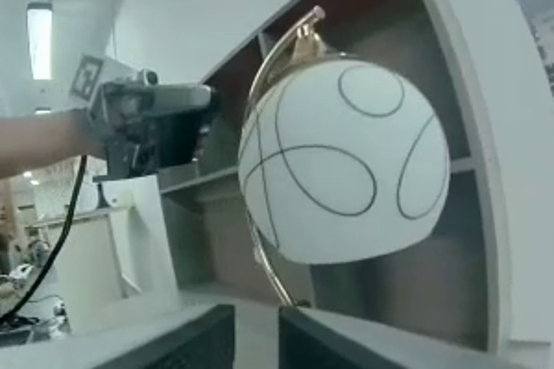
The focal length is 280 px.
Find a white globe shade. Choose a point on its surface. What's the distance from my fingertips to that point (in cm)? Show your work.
Where the fingertips would meet: pixel (240, 296), depth ≈ 10.7 cm
White globe shade: pixel (342, 152), depth ≈ 12.2 cm
Ahead = object depth - fingertip depth = 12.2 - 10.7 = 1.5 cm
Right of the fingertips ≈ 4.5 cm
Down from the fingertips ≈ -5.9 cm
Straight-line distance = √(ahead² + right² + down²) = √(1.5² + 4.5² + (-5.9)²) = 7.6 cm
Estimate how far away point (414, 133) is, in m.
0.12
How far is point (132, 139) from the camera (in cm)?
30.4
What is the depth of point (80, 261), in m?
1.16
